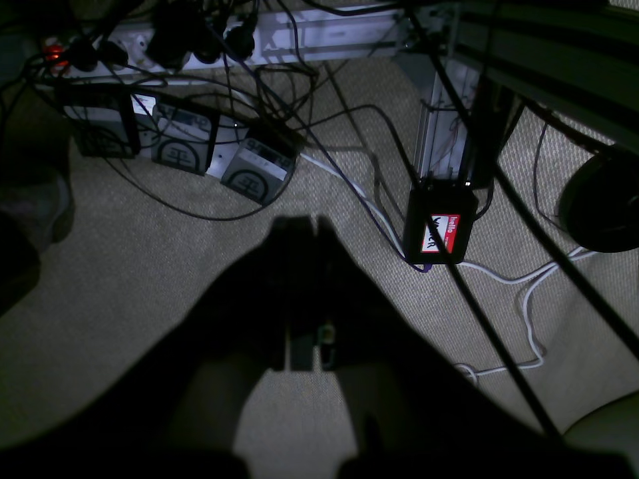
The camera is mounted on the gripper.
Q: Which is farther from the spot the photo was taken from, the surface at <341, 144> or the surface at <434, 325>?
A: surface at <434, 325>
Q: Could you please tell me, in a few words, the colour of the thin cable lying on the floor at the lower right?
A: White or pale grey
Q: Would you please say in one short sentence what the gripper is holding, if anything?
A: The gripper does not appear to be holding anything.
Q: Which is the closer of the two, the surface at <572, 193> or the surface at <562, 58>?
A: surface at <562, 58>
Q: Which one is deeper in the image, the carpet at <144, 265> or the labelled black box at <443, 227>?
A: carpet
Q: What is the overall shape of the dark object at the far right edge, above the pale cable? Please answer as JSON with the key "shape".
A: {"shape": "round"}
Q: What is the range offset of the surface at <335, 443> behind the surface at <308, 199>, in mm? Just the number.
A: 322
